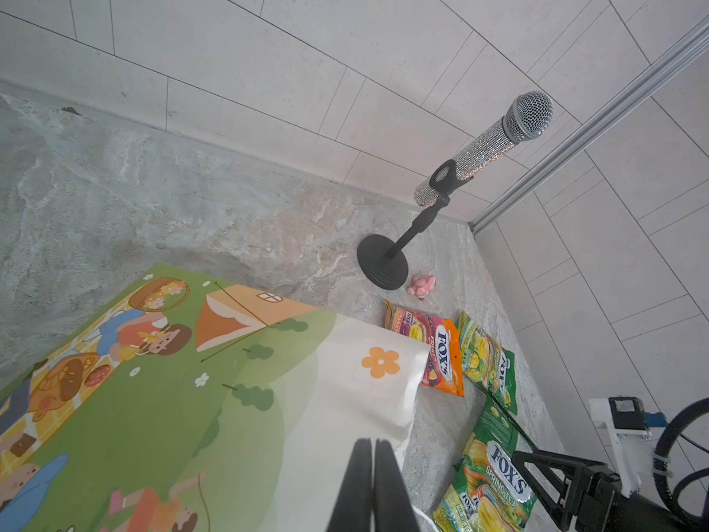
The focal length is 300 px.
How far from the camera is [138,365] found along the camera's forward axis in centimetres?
19.9

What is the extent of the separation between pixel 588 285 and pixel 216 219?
77.2 cm

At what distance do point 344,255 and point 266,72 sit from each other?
0.968 ft

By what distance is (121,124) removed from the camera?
0.462 m

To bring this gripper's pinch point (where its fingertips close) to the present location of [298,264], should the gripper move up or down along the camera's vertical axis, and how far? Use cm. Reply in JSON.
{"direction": "up", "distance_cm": 5.7}

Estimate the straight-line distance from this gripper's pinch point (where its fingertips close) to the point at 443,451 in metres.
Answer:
0.439

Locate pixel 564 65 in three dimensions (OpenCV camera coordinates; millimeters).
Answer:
(391, -345, 552)

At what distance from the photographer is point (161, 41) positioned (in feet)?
1.399

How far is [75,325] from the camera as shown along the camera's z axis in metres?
0.314

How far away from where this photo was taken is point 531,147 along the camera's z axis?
70.1cm

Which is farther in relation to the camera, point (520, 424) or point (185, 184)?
point (520, 424)

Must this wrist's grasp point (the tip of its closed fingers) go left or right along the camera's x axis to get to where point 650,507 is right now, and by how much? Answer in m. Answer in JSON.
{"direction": "right", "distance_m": 0.286}

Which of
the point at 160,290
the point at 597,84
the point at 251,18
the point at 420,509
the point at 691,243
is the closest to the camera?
the point at 160,290

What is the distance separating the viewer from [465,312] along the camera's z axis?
2.006 feet

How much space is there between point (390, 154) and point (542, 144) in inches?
14.72

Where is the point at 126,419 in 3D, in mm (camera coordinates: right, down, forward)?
(-130, 82, 171)

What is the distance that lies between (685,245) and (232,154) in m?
0.842

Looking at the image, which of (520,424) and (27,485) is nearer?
(27,485)

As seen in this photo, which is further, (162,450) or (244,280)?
(244,280)

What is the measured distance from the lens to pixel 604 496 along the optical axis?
0.877ft

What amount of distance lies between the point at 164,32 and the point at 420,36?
358 mm

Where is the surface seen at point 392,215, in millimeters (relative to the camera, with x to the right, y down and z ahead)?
(90, -106, 695)

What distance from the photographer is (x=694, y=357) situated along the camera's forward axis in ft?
1.630

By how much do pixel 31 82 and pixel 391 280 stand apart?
583mm

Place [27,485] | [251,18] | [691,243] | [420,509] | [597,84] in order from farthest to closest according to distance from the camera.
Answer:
[597,84]
[691,243]
[251,18]
[420,509]
[27,485]

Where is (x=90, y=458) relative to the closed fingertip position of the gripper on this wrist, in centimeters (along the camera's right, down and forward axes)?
(-14.2, 3.8, 6.6)

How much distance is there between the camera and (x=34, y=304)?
308 mm
